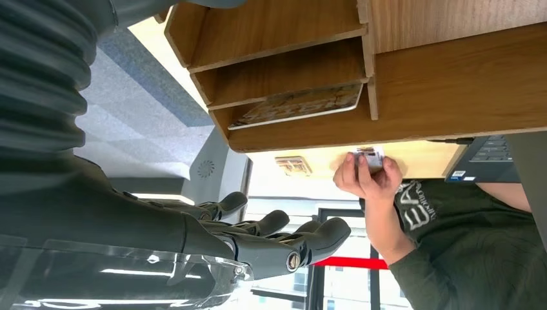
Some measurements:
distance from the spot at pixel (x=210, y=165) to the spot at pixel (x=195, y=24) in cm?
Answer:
Approximately 118.3 centimeters.
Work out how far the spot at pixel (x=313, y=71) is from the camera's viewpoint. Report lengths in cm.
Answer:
Approximately 15.4 centimeters.
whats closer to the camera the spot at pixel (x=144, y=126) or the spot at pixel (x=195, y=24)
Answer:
The spot at pixel (x=195, y=24).
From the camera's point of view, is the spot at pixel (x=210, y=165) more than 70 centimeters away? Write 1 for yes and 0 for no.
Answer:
1
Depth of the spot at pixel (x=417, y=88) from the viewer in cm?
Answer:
Approximately 15.6 centimeters.
